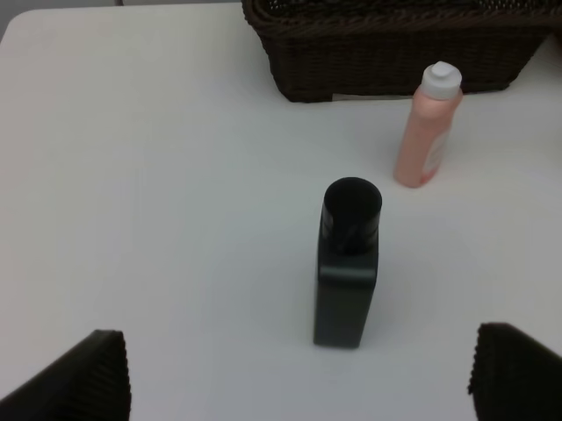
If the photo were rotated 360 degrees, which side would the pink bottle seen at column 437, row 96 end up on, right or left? Right.
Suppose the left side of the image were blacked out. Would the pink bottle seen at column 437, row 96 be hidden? No.
